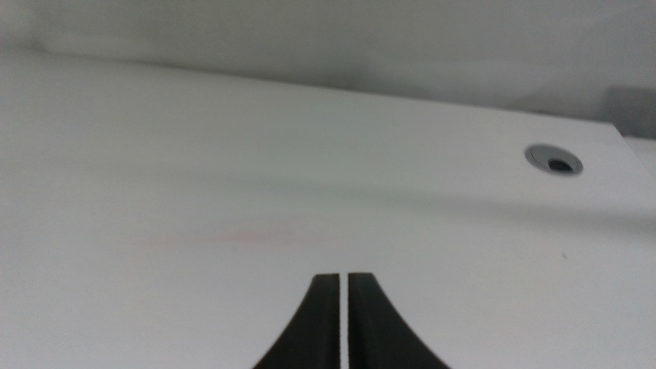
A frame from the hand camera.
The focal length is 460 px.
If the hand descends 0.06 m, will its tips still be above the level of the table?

yes

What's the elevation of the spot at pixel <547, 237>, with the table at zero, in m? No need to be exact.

0.00 m

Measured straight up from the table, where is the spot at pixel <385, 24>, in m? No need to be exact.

0.08 m

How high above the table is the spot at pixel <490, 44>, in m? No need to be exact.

0.07 m

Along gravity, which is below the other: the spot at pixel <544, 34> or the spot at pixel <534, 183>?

the spot at pixel <534, 183>

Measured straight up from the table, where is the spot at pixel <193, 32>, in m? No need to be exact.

0.05 m

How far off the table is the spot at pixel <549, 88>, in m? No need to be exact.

0.02 m

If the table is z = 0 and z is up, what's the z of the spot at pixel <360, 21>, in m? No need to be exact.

0.08 m

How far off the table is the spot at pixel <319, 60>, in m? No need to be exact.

0.03 m

